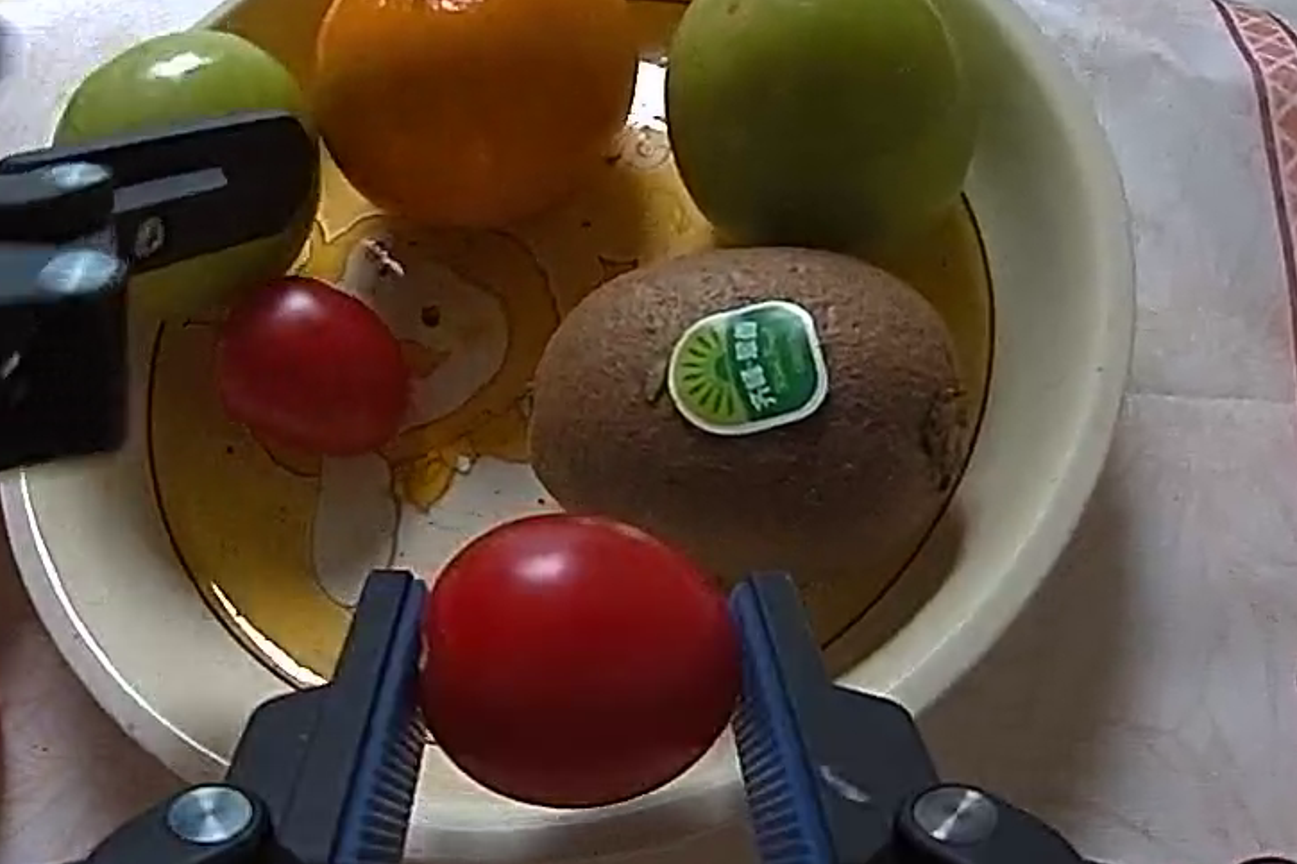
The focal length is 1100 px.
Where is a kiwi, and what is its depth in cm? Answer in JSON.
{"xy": [834, 491], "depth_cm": 14.1}
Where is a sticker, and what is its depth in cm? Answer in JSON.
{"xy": [745, 369], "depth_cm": 14.4}
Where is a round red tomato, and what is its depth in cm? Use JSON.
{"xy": [575, 652], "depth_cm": 10.3}
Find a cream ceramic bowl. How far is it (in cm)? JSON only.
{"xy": [127, 619], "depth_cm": 16.4}
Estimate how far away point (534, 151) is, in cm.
18.7
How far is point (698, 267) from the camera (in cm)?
15.9
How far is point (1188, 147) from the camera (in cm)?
19.5
